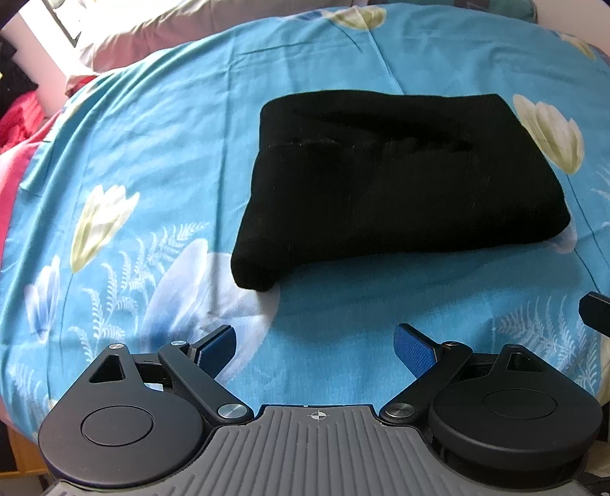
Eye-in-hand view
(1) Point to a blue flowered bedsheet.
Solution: column 152, row 190
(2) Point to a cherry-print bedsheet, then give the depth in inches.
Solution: The camera can't see the cherry-print bedsheet from here.
